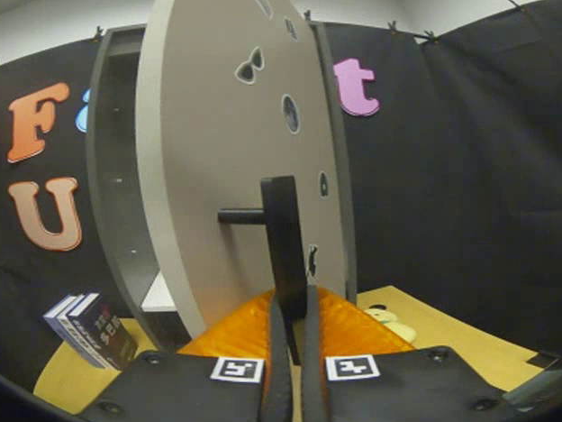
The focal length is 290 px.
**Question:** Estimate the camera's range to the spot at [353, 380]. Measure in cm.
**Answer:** 6.8 cm

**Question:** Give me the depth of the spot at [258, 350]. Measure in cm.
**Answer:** 9.0 cm

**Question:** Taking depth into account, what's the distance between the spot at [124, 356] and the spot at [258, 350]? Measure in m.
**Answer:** 0.736 m

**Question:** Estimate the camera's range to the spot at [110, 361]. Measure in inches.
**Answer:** 20.9 in

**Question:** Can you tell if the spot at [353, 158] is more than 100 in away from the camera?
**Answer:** no

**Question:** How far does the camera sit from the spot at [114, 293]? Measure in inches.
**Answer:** 32.1 in

